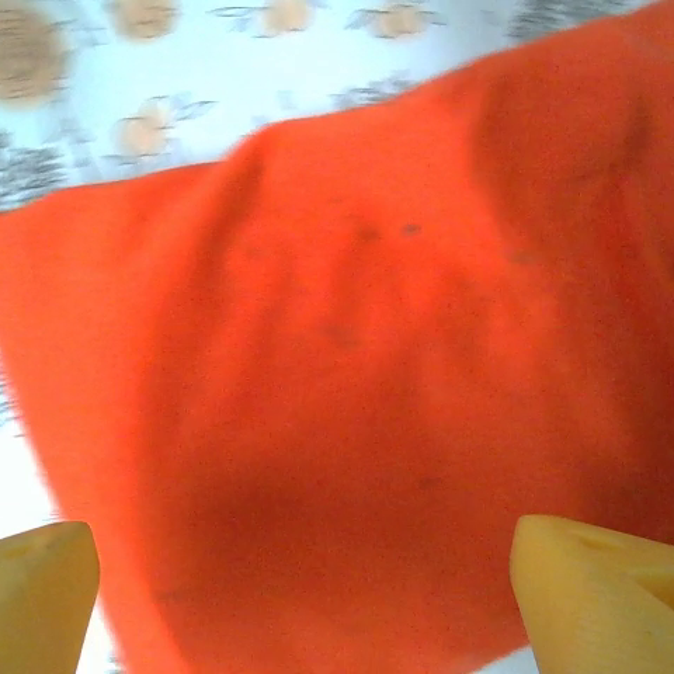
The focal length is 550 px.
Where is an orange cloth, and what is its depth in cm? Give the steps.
Pixel: (305, 361)
Opposite edges: (348, 111), (518, 645)
Apparent span = √((518 − 348)² + (645 − 111)²) = 560 px
True span ≈ 15.1 cm
Depth = focal length × true span ÷ apparent span = 550 × 15.1 ÷ 560 = 14.8 cm
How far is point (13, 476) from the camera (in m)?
0.150
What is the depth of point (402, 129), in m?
0.146
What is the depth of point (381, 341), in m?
0.145
